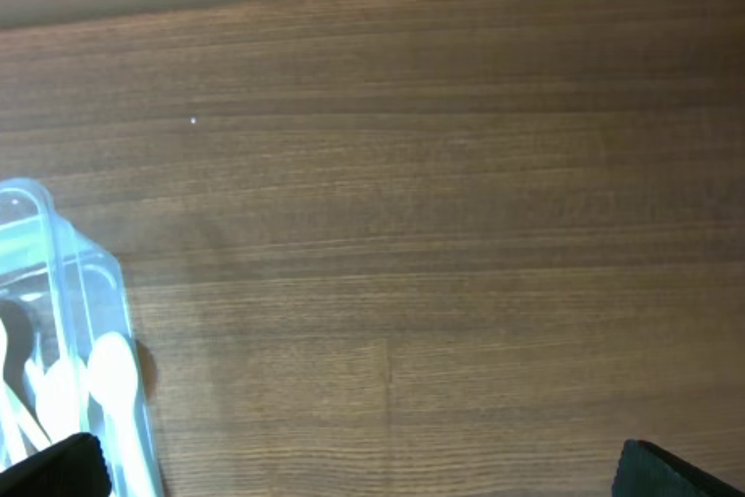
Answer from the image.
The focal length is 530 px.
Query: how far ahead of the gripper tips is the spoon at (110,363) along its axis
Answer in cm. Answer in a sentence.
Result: Projected onto the approach axis, the distance from the fingertips to the spoon at (110,363) comes to 21.3 centimetres.
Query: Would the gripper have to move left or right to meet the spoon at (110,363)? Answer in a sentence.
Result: With respect to the fingers, the spoon at (110,363) is located on the left.
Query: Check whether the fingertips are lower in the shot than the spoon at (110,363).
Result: Yes.
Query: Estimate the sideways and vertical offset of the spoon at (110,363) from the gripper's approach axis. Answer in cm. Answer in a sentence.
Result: The gripper should go 16.4 centimetres to the left and 12.6 centimetres down.
